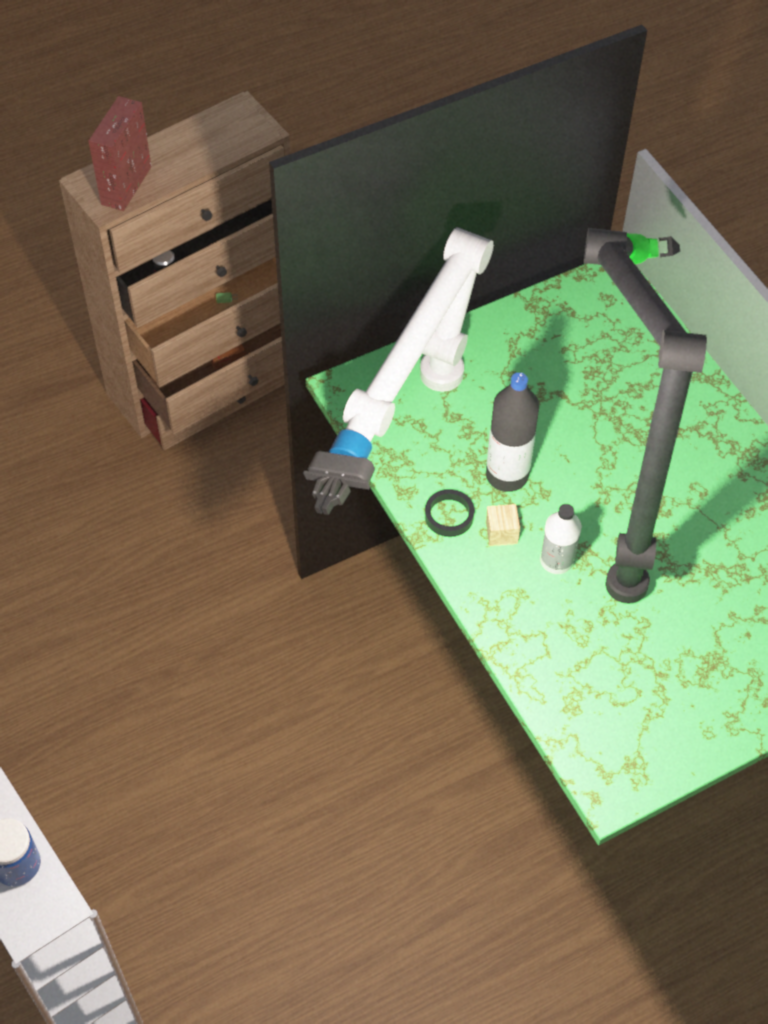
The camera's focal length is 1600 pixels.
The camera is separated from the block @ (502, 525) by 3.1m.
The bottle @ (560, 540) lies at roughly 3.0m from the camera.
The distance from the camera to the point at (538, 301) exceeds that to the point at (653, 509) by 0.6m.
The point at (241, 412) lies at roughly 4.5m from the camera.
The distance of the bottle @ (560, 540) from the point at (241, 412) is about 1.7m.
